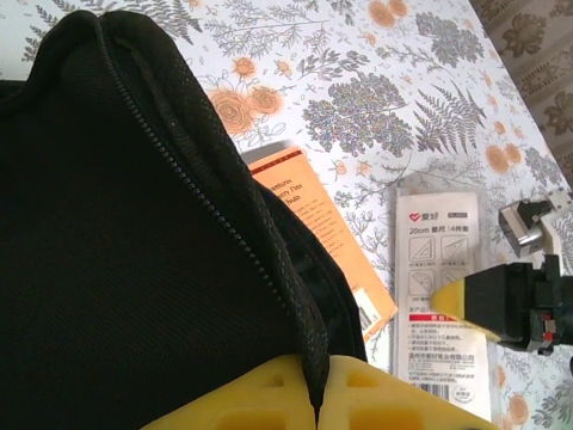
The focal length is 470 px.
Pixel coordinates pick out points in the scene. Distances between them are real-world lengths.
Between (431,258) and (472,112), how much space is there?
271 millimetres

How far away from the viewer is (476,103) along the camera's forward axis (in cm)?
61.4

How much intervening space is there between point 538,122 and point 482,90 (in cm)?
16.1

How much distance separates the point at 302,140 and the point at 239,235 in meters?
0.368

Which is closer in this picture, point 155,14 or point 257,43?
point 155,14

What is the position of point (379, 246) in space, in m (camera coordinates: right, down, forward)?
(0.090, 0.031, 0.450)

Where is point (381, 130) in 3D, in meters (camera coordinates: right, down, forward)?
(0.105, -0.093, 0.508)

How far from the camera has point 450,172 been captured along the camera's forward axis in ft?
1.768

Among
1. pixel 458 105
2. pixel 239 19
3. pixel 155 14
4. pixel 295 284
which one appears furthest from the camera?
pixel 458 105

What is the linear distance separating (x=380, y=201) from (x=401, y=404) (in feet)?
1.344

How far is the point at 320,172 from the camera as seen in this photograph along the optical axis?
1.470ft

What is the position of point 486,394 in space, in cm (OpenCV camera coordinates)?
(16.2, 14.6, 36.9)

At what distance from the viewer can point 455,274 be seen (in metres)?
0.411

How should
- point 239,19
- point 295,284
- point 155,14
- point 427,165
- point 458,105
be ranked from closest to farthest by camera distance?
point 295,284
point 155,14
point 239,19
point 427,165
point 458,105

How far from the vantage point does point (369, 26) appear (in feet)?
1.841

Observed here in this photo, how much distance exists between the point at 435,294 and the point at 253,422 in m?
0.365

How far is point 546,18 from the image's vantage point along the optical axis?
26.43 inches

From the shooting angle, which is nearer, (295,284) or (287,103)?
(295,284)

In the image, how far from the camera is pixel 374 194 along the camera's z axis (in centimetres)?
47.1

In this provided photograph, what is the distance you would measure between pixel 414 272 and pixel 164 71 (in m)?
0.365

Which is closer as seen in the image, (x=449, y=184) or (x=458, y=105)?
(x=449, y=184)

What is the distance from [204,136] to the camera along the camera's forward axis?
9.7 cm

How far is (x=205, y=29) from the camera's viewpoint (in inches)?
17.46
